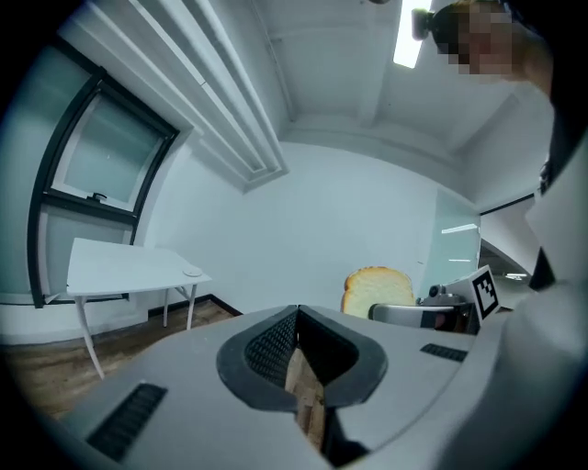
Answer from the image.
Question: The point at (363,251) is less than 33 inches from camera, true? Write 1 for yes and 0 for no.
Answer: 0

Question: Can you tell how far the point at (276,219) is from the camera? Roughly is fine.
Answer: 156 centimeters

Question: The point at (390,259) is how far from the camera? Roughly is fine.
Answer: 123 centimeters

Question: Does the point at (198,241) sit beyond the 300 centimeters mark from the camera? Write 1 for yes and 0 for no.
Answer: 0

